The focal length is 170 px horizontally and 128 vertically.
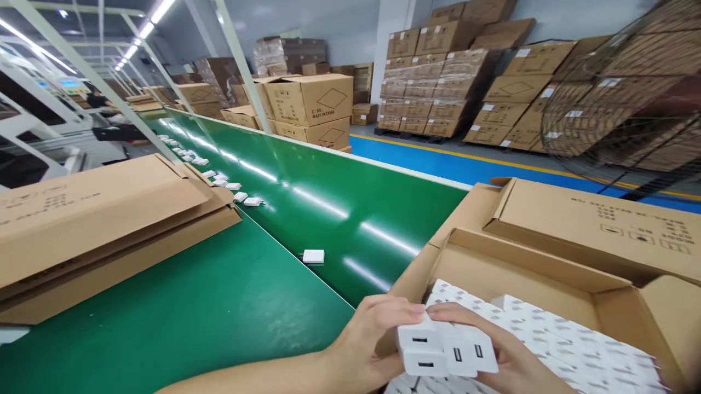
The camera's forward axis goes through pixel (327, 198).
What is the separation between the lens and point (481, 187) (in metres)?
0.569

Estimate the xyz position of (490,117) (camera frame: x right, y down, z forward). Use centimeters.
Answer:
(173.4, -114.5, 186.0)

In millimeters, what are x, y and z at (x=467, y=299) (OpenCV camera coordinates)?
(222, 215, 279)

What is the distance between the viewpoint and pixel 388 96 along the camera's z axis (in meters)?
2.430

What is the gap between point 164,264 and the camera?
389 millimetres

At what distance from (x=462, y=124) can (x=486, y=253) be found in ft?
7.864

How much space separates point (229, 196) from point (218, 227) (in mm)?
112

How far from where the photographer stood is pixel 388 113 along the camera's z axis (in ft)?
8.223

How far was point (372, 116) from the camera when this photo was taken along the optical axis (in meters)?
3.147

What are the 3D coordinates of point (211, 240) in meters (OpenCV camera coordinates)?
(-0.290, 0.139, 0.431)

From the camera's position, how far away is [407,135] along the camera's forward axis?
251.6 centimetres

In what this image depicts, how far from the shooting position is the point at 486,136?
198.2 cm

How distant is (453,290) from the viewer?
11.49 inches

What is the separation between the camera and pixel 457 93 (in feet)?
5.983
